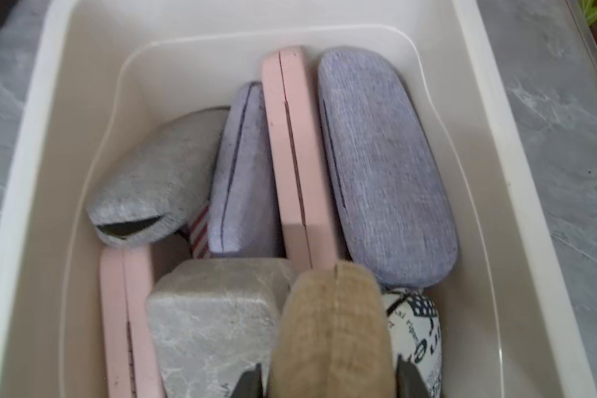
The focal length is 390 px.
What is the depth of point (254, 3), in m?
0.240
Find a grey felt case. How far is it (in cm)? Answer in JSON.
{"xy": [387, 184], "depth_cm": 20.9}
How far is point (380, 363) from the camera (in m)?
0.079
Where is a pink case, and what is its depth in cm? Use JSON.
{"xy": [306, 208], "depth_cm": 22.0}
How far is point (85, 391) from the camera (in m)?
0.181
